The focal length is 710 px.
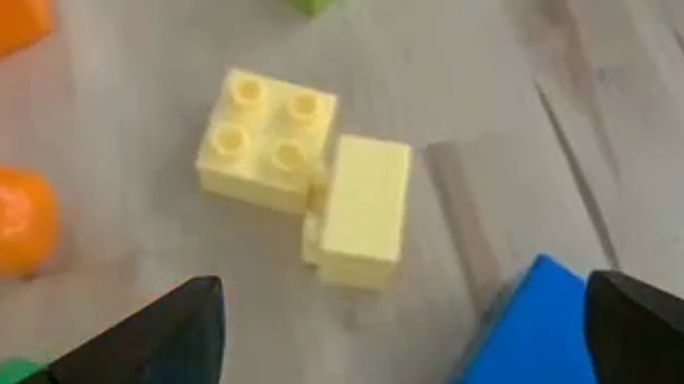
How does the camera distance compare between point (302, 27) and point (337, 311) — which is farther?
point (302, 27)

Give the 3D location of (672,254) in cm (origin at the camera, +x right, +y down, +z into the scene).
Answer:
(9.9, 1.9, 20.9)

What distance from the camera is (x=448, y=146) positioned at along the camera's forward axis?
0.717 ft

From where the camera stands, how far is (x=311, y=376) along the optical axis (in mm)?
191

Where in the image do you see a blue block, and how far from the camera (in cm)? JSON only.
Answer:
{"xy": [520, 382], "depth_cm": 16.1}

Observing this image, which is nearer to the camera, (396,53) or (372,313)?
(372,313)

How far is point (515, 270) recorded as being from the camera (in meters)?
0.20

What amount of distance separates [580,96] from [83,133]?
15.6 cm

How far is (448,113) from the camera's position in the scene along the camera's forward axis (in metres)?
0.22

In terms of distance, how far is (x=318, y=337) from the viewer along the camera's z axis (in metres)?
0.20

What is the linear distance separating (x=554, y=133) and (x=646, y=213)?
0.121 feet

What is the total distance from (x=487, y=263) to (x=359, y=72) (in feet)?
0.24

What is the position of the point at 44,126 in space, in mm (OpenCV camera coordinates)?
(-89, -20, 214)

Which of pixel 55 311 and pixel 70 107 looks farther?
pixel 70 107

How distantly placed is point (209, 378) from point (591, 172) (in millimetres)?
158

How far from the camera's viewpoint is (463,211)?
211mm

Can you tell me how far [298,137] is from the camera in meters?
0.20

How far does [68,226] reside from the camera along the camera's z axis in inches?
7.97
